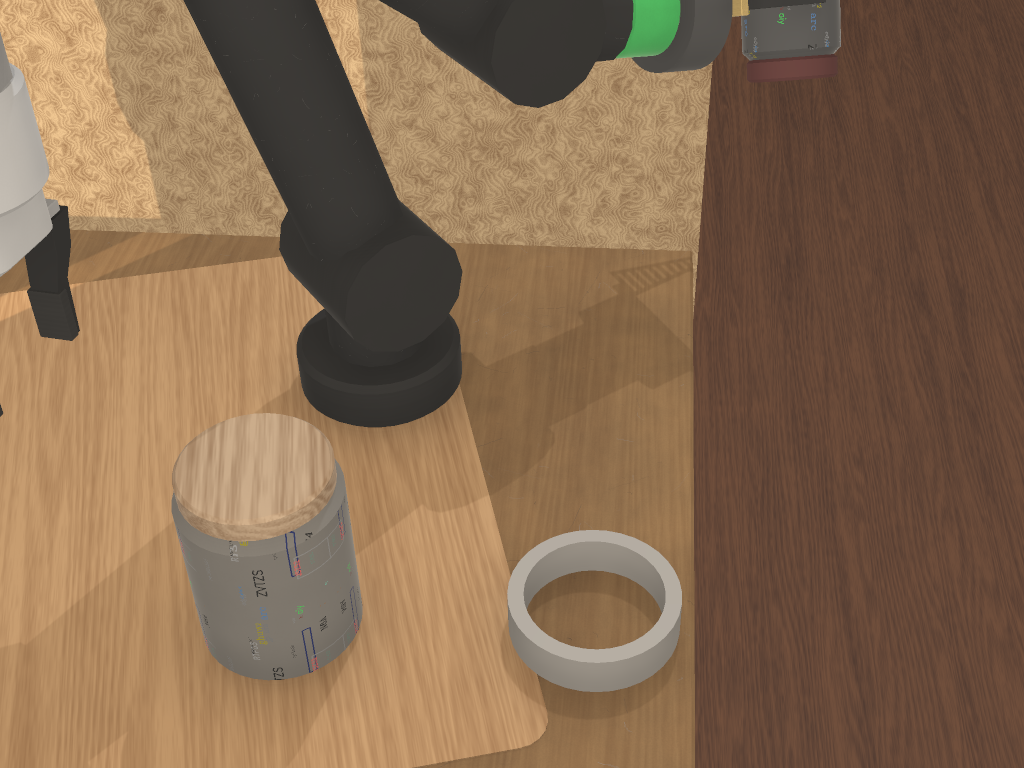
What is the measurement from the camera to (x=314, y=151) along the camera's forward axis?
764 mm

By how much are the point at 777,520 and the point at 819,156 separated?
89.0 cm

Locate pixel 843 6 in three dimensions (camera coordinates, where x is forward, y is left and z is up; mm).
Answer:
(2859, -676, 770)

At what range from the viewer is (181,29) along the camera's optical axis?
1.09 m

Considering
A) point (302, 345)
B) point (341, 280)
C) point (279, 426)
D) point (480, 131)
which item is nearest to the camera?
point (279, 426)

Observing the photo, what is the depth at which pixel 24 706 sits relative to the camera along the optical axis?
73.1 centimetres

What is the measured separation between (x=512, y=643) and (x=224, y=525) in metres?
0.18

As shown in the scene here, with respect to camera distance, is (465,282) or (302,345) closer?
(302,345)

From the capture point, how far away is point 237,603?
2.281 feet

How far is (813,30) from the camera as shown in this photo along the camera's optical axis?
0.93 metres

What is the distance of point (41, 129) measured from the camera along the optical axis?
1167 millimetres

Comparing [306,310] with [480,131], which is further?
[480,131]

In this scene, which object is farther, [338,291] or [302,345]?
[302,345]

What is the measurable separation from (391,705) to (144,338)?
14.41 inches

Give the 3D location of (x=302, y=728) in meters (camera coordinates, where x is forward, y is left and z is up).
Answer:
(0.716, 0.107, -0.176)

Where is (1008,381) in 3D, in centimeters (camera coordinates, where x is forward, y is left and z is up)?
(195.2, -69.2, 0.3)

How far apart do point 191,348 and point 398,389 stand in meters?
0.17

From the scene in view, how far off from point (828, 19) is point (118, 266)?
1.755 ft

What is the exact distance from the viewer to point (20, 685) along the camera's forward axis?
742 mm

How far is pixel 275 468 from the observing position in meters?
0.69

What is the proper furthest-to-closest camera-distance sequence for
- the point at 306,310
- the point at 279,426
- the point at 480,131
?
the point at 480,131 → the point at 306,310 → the point at 279,426

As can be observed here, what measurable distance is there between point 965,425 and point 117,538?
1.36 m

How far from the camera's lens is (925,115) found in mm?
2516
